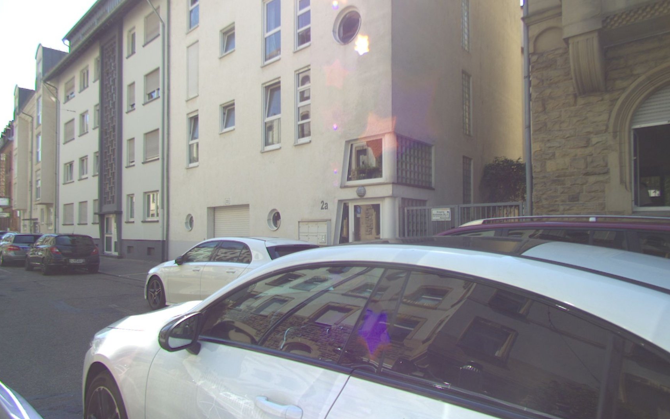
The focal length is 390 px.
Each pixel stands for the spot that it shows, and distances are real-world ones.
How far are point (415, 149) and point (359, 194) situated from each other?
199 centimetres

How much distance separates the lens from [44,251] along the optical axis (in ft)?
44.4

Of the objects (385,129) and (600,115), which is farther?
(385,129)

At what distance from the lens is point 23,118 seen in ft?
121

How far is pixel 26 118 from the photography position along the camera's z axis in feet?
119

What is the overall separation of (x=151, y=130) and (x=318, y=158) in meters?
11.2

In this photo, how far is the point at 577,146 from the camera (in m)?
7.00

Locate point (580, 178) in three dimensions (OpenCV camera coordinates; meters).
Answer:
(4.32, -0.53, 6.93)

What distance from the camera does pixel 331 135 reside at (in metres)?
10.8

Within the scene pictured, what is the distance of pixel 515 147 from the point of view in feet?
54.9

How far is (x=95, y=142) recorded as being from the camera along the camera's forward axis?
2341 centimetres

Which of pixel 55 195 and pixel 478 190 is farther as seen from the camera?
pixel 55 195

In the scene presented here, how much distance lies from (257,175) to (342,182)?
3.68m

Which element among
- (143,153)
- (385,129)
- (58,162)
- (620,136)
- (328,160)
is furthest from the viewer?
(58,162)

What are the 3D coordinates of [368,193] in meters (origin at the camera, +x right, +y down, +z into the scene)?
(0.84, -0.41, 9.90)

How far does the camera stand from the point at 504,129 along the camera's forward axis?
15.8m

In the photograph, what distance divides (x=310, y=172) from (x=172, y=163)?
8.60m

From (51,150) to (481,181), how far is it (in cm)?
3091

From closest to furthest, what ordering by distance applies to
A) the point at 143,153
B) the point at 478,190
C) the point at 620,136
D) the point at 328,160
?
the point at 620,136 → the point at 328,160 → the point at 478,190 → the point at 143,153

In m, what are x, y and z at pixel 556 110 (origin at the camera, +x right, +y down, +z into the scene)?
(4.07, -1.76, 7.24)

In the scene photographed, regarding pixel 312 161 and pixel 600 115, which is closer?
pixel 600 115

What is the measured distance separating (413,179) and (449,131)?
262 centimetres

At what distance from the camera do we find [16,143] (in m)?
38.9
